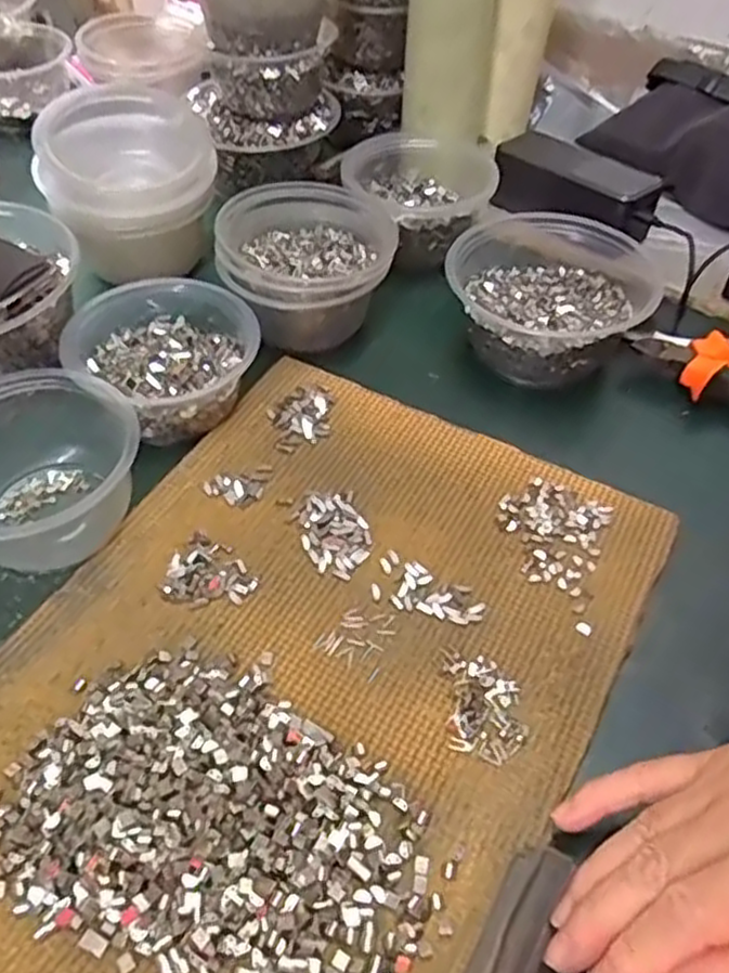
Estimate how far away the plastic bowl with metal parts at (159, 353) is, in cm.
48.6
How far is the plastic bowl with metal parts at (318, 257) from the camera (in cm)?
53.2
